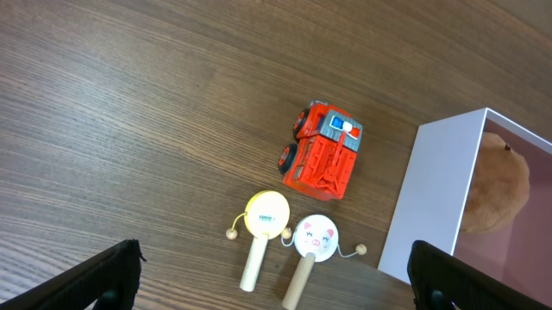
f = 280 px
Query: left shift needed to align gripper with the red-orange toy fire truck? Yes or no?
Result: no
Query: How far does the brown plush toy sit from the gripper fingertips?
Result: about 28.0 cm
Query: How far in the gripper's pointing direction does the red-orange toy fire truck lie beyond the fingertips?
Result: about 14.6 cm
